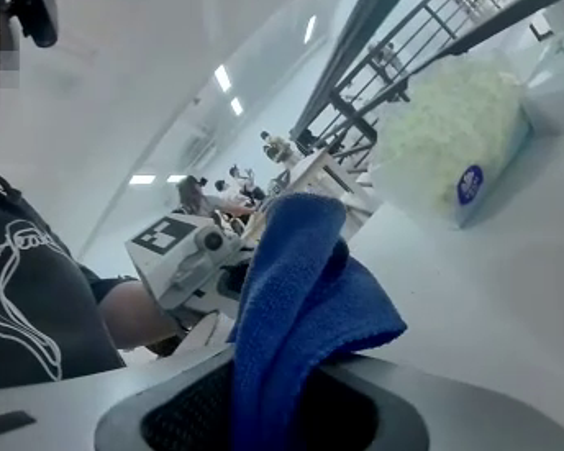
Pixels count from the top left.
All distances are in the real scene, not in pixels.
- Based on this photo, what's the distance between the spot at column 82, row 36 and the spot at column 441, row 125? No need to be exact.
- About 3.72 meters.
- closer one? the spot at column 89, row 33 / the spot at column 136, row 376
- The spot at column 136, row 376.
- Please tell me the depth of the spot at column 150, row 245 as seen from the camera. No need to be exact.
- About 0.22 meters.
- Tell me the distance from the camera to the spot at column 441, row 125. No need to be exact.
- About 0.14 meters.
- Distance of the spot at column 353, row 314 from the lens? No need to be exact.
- About 0.09 meters.
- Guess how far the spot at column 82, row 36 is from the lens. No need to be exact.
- About 1.97 meters.
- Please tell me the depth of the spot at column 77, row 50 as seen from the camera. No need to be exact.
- About 2.04 meters.
